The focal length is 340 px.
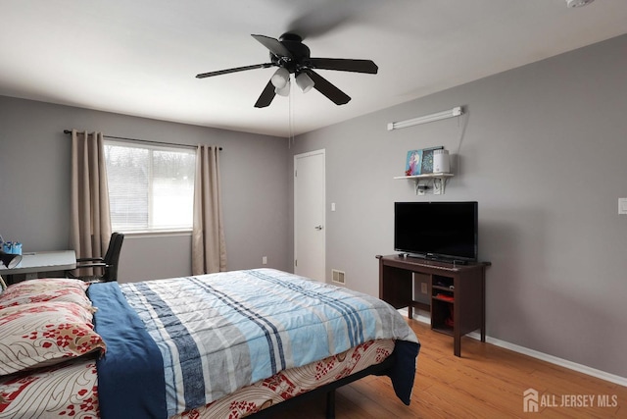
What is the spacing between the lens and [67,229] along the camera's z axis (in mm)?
4039

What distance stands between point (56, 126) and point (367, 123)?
3.75m

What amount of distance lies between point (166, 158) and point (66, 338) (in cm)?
385

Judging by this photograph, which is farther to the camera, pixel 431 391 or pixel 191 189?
pixel 191 189

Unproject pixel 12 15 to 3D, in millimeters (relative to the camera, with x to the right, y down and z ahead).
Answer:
(-1941, -1250, 2193)

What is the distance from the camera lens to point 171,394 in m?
1.38

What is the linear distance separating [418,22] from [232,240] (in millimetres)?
4004

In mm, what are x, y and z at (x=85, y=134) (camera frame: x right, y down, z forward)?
(-2728, -892, 4078)

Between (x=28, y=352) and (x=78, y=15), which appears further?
(x=78, y=15)

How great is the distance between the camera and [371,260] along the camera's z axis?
4383 millimetres

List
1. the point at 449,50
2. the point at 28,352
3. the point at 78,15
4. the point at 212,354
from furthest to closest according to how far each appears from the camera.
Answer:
the point at 449,50 > the point at 78,15 > the point at 212,354 > the point at 28,352

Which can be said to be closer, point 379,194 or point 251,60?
point 251,60

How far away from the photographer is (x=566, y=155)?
9.01ft

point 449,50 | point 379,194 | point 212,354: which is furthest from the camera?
point 379,194

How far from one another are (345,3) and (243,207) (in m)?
3.78

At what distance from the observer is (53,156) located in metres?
3.97

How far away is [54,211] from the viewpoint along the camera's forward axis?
3975 mm

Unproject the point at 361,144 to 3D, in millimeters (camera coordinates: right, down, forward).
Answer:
(645, -860, 4527)

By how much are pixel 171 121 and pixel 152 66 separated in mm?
1881

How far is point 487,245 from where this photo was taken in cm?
323

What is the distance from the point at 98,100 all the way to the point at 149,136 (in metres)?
0.80

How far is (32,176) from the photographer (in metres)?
3.87

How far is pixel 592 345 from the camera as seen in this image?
8.57 feet
